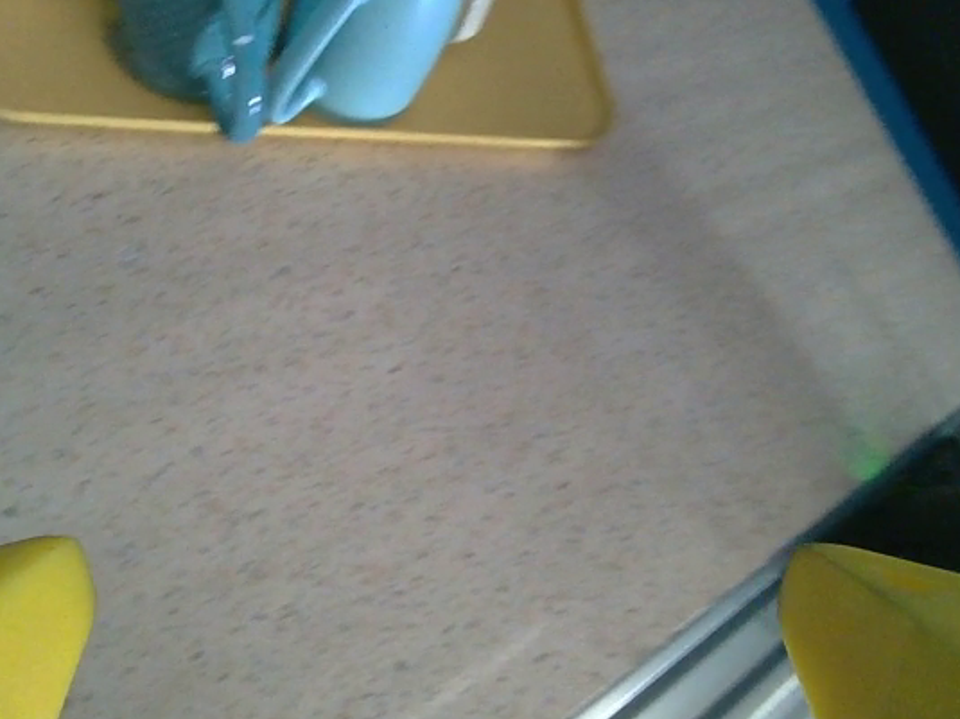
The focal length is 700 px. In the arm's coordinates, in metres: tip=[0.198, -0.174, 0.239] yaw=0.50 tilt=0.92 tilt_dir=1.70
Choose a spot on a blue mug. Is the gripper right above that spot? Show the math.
Blue mug: pixel (377, 8)
Spot straight below the gripper: (196, 582)
Offset right in the picture ≈ 0.038 m
Offset up in the picture ≈ 0.240 m
Picture right, in the arm's axes = (cos(yaw), sin(yaw)) = (cos(0.50), sin(0.50)) = (0.878, 0.479)
Picture up, in the arm's axes = (-sin(yaw), cos(yaw)) = (-0.479, 0.878)
Move = offset right × picture right + offset up × picture up = 0.038 × (0.878, 0.479) + 0.240 × (-0.479, 0.878) = (-0.082, 0.229) m
New position = tip + move = (0.198, -0.174) + (-0.082, 0.229) = (0.116, 0.055) m
Distance to move = √((-0.082)² + 0.229²) = 0.243 m
Lined up (within 0.02 m)? 0.243 ≥ 0.02, so no
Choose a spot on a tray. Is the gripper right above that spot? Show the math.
Tray: pixel (22, 52)
Spot straight below the gripper: (196, 582)
Offset right in the picture ≈ -0.108 m
Offset up in the picture ≈ 0.231 m
Picture right, in the arm's axes = (cos(yaw), sin(yaw)) = (cos(0.50), sin(0.50)) = (0.878, 0.479)
Picture up, in the arm's axes = (-sin(yaw), cos(yaw)) = (-0.479, 0.878)
Move = offset right × picture right + offset up × picture up = -0.108 × (0.878, 0.479) + 0.231 × (-0.479, 0.878) = (-0.205, 0.151) m
New position = tip + move = (0.198, -0.174) + (-0.205, 0.151) = (-0.007, -0.023) m
Distance to move = √((-0.205)² + 0.151²) = 0.255 m
Lined up (within 0.02 m)? 0.255 ≥ 0.02, so no
